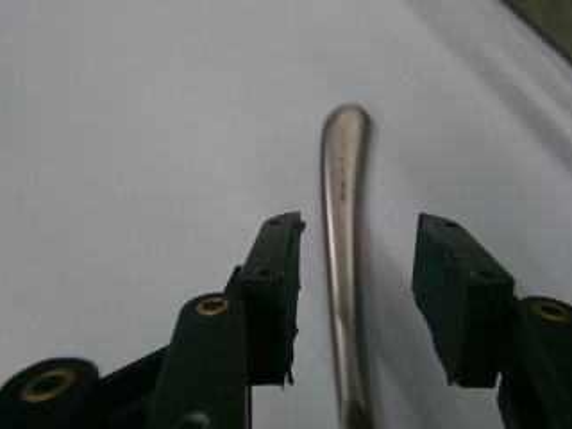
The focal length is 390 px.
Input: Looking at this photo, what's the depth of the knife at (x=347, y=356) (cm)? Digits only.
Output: 12.6
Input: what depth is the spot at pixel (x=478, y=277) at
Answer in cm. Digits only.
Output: 6.8
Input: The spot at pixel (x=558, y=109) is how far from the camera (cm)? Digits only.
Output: 13.5
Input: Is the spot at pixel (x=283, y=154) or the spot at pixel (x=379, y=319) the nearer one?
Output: spot at pixel (x=379, y=319)
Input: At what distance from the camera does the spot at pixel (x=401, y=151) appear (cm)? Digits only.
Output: 14.2
